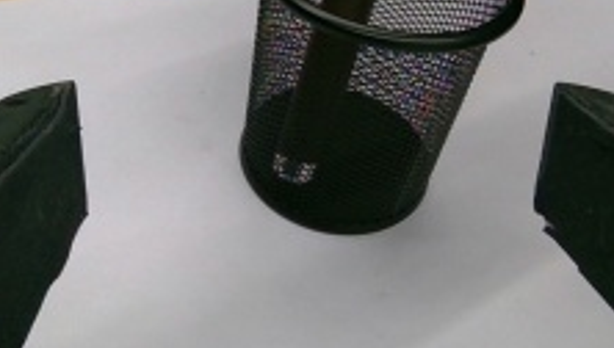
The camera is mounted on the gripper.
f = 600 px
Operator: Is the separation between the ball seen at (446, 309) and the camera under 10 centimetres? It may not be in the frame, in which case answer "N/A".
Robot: N/A
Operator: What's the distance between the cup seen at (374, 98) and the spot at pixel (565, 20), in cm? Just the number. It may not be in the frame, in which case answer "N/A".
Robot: 24.2
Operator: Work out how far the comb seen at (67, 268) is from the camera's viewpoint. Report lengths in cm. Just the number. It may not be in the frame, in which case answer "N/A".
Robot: N/A
